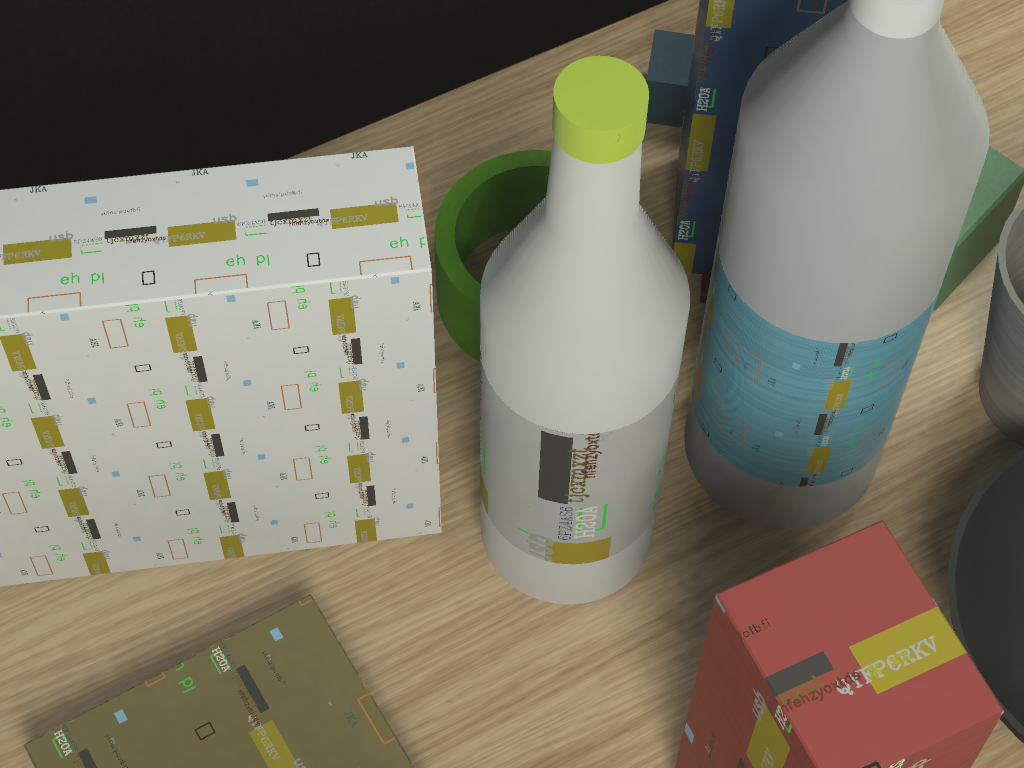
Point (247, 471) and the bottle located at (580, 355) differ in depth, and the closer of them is the bottle located at (580, 355).
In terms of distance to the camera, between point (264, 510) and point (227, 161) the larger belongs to point (227, 161).
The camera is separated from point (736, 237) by 75.6 cm.
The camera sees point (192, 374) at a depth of 75.5 cm.
